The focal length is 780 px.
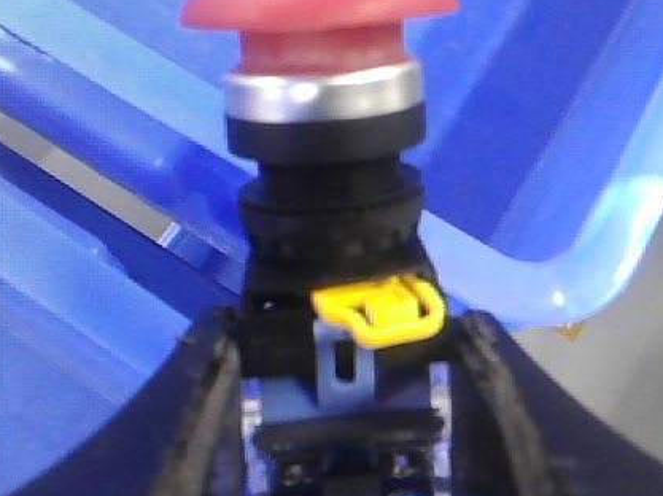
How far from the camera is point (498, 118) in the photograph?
15.40 inches

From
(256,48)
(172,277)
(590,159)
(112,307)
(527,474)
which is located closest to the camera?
(527,474)

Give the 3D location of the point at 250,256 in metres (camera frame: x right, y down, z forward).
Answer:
(-0.012, 0.001, 0.118)

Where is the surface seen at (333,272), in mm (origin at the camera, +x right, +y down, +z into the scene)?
(0, 3, 111)

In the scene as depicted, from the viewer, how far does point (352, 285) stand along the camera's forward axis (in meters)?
0.112

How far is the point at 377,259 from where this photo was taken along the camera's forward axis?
112mm

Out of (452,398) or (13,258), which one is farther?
(13,258)

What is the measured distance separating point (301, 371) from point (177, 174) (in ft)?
0.386

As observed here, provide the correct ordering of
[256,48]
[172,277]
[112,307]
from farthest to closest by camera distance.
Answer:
[172,277], [112,307], [256,48]

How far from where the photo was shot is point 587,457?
7.9 centimetres

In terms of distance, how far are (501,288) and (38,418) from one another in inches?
8.67

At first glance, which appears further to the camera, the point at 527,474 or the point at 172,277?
the point at 172,277

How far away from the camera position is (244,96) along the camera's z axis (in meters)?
0.106

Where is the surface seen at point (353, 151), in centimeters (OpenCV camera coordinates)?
(0.3, -1.3, 10.5)

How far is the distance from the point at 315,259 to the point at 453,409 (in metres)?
0.029

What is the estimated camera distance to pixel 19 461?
321 millimetres

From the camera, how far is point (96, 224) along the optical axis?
1.145ft

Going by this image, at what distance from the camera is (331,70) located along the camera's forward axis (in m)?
0.102

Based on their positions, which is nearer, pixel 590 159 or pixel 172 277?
pixel 590 159

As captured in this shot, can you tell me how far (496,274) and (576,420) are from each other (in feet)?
0.326

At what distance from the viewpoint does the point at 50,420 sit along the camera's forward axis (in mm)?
326

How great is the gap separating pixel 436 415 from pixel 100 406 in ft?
0.801

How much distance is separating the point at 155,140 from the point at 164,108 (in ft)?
0.062
